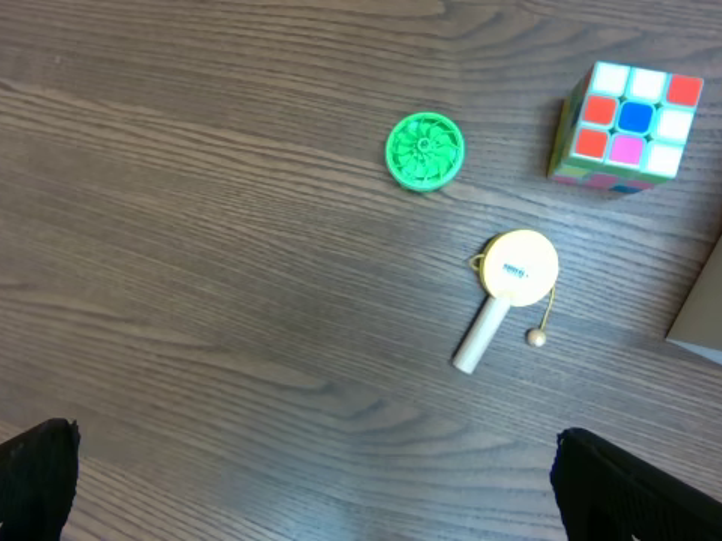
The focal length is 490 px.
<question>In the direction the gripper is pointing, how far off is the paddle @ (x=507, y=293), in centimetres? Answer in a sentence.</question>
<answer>The axial distance from the jaws to the paddle @ (x=507, y=293) is 20.7 centimetres.</answer>
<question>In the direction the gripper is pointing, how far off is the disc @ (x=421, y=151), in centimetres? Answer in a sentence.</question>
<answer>The axial distance from the jaws to the disc @ (x=421, y=151) is 25.4 centimetres.</answer>
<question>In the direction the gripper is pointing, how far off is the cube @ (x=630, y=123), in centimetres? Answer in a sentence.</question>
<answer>The axial distance from the jaws to the cube @ (x=630, y=123) is 20.5 centimetres.</answer>
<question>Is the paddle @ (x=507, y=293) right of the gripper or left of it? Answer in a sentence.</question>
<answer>Relative to the gripper, the paddle @ (x=507, y=293) is on the right.</answer>
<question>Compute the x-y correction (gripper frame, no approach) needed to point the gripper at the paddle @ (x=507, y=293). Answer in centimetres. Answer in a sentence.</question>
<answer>Aligning the claw with the paddle @ (x=507, y=293) in the gripper's own frame takes 12.2 centimetres right and 8.0 centimetres down.</answer>
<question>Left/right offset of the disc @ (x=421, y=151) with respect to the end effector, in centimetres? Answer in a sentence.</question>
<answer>The sideways correction needed to align the end effector with the disc @ (x=421, y=151) is 6.8 centimetres right.</answer>
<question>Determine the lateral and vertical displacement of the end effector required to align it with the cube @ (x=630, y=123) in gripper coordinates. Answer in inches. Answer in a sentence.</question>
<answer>The alignment correction needed for the cube @ (x=630, y=123) in the gripper's own frame is 6.8 inches right and 1.1 inches up.</answer>
